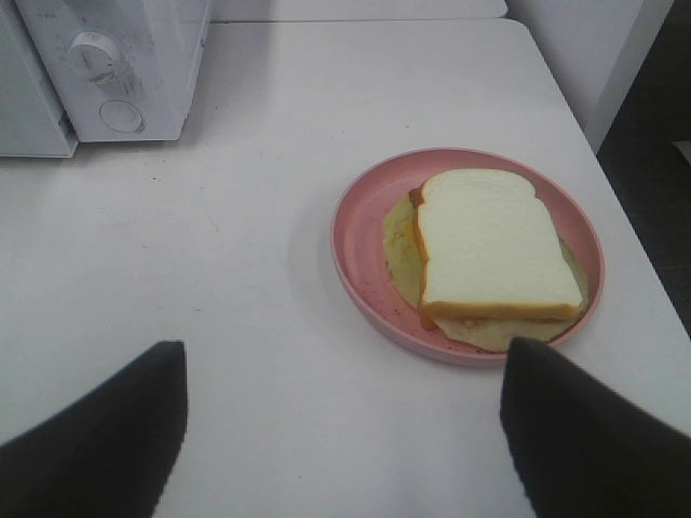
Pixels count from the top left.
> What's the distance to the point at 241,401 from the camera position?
Maybe 35.8 cm.
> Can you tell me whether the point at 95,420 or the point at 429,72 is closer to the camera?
Closer: the point at 95,420
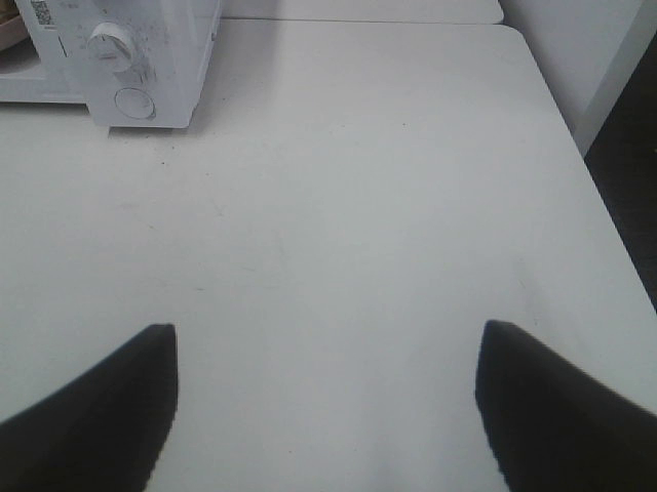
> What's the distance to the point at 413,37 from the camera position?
Maybe 65.4 cm.
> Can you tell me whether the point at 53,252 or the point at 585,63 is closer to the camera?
Closer: the point at 53,252
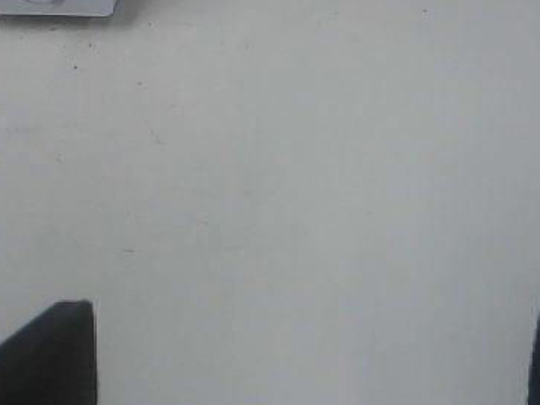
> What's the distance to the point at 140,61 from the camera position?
Maybe 50.1 cm.
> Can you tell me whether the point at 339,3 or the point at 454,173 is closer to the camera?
Closer: the point at 454,173
